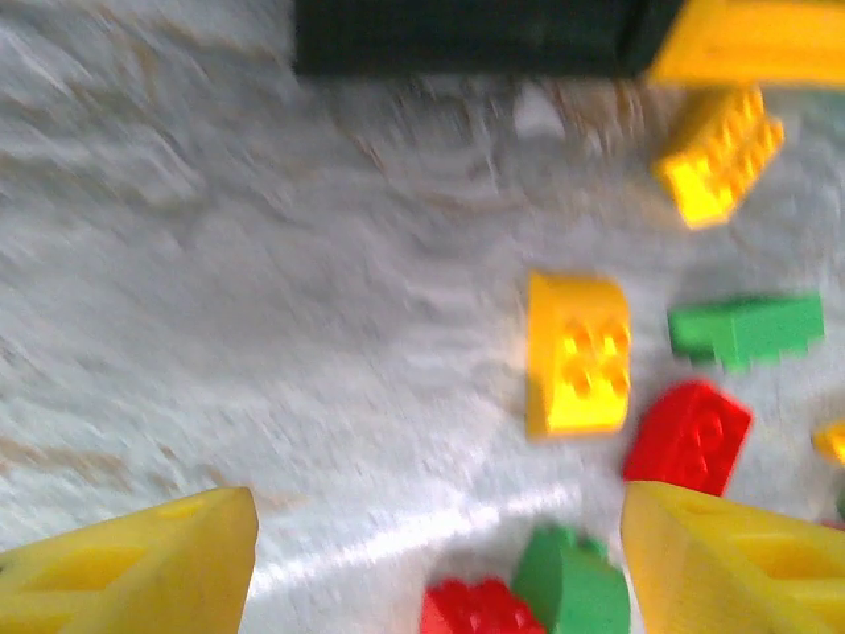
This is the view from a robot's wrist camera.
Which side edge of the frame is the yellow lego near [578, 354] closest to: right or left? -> right
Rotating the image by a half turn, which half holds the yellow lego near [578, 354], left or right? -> left
